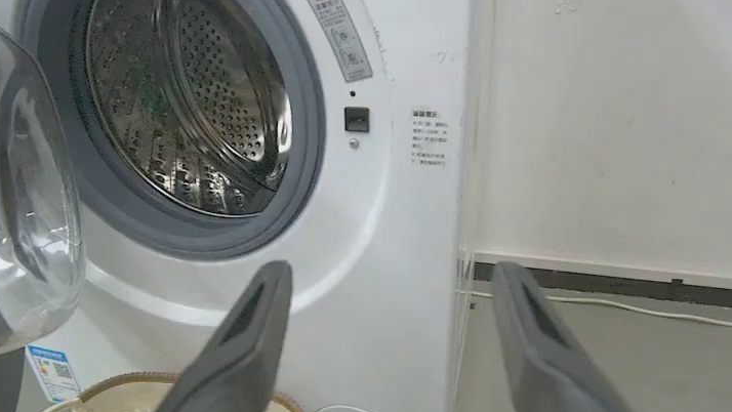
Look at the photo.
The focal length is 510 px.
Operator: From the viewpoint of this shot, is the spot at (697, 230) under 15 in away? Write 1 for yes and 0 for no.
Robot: 0
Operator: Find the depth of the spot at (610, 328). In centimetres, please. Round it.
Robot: around 91 cm
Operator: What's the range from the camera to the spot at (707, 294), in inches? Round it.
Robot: around 37 in
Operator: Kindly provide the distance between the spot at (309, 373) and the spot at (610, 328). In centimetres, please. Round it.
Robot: around 63 cm
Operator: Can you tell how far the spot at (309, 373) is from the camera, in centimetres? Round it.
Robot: around 57 cm
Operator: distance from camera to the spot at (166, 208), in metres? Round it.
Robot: around 0.62 m
